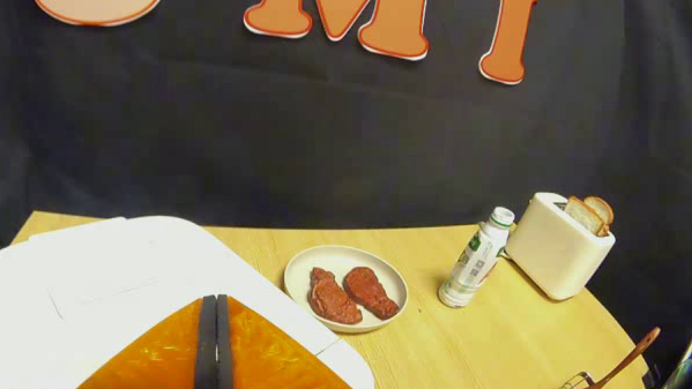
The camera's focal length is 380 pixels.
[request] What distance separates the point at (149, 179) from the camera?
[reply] 606 millimetres
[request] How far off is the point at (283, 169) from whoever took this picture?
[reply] 660 millimetres
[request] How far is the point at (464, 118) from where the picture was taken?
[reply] 727 millimetres
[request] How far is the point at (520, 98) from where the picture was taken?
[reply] 761 millimetres
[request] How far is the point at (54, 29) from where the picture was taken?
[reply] 418 millimetres
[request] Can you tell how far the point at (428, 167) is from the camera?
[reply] 759 millimetres
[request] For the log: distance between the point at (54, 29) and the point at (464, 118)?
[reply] 807 millimetres
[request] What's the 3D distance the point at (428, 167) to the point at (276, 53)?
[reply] 400 millimetres
